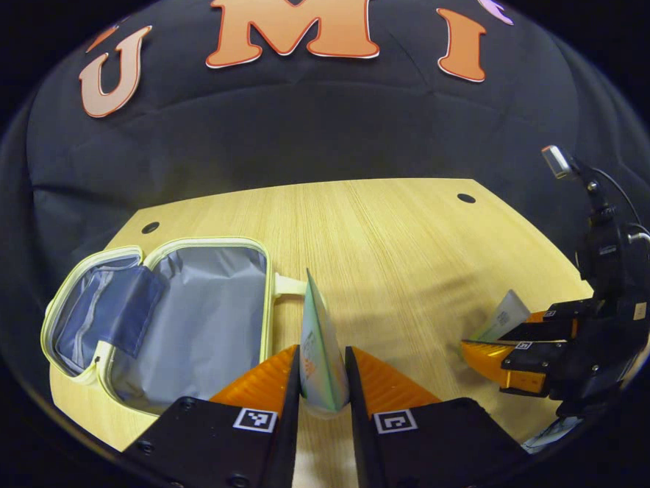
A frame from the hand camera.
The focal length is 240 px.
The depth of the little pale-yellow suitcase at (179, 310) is 30.1 centimeters.
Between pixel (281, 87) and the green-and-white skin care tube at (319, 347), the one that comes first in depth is the green-and-white skin care tube at (319, 347).
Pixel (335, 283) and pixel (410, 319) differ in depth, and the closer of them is pixel (410, 319).
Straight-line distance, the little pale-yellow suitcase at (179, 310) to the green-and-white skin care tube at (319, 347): 30.2 centimeters.
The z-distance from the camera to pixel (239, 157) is 52.2 centimeters.
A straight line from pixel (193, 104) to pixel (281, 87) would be 20.7 centimeters long.
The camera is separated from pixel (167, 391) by 19.6 centimeters.
